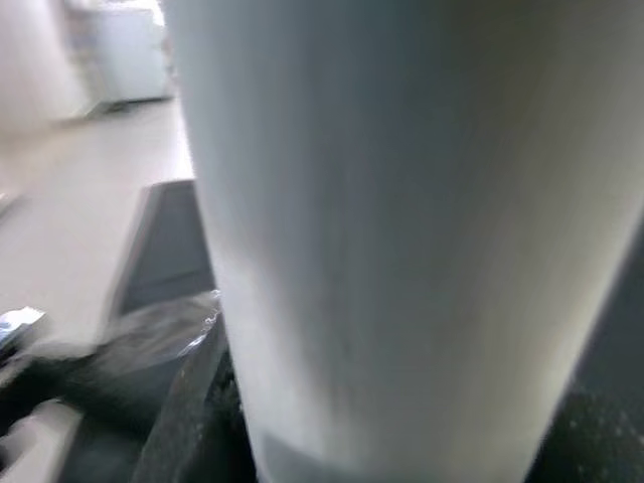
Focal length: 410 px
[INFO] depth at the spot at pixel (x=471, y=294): 4.8 centimeters
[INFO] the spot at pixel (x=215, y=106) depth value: 4.7 centimeters
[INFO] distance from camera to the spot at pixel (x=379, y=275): 4.8 centimeters
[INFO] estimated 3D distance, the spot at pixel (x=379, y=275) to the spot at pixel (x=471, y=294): 1.1 centimeters
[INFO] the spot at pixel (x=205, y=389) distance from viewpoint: 6.2 centimeters
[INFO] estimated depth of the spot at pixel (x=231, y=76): 4.4 centimeters
